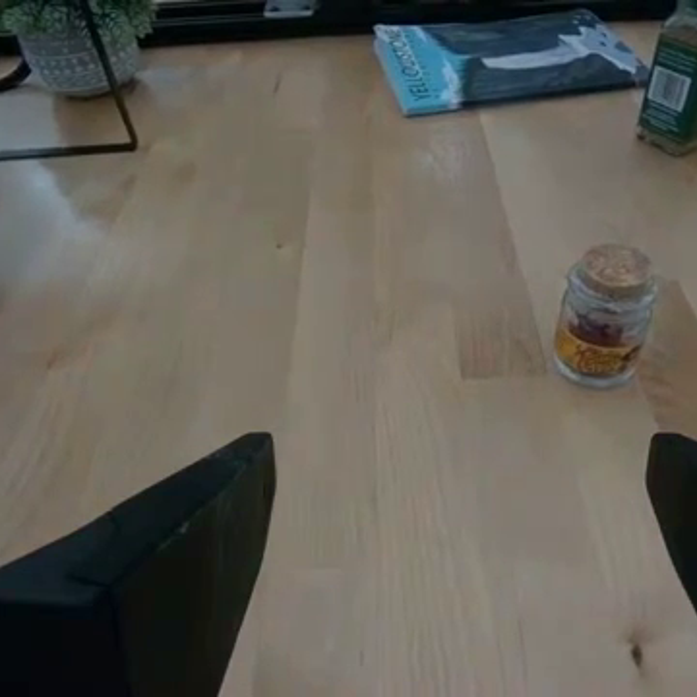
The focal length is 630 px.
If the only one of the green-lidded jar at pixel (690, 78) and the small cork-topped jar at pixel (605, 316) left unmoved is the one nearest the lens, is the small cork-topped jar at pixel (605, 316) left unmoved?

Yes.

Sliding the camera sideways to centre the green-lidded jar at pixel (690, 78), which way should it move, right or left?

Right.

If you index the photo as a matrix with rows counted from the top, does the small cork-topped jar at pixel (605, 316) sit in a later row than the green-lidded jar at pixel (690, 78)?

Yes.

